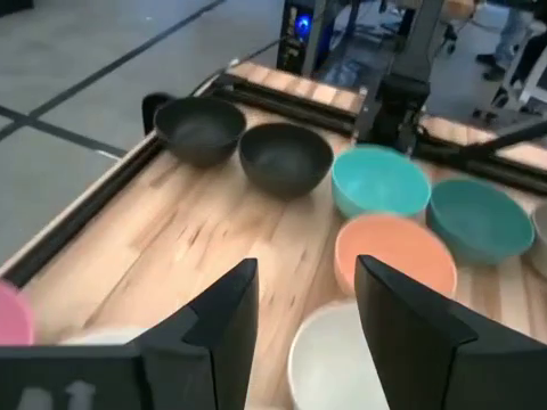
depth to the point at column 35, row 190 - 167 centimeters
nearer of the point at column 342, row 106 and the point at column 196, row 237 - the point at column 196, row 237
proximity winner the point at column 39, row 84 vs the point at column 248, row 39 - the point at column 39, row 84
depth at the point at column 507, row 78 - 261 centimeters
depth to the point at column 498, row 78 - 332 centimeters
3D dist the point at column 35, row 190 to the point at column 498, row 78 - 369 centimeters
